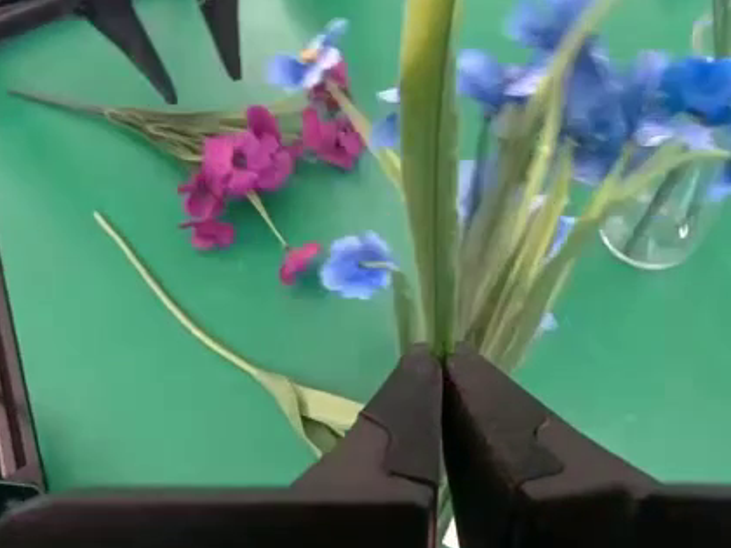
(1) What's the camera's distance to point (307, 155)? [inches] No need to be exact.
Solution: ~15 inches
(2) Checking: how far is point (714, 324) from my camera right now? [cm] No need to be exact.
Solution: ~30 centimeters
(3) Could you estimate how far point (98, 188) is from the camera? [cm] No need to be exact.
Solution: ~41 centimeters
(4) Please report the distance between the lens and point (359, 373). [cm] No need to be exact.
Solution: ~32 centimeters
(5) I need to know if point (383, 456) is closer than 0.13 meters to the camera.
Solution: yep
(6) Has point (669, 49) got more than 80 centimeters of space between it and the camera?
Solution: nope
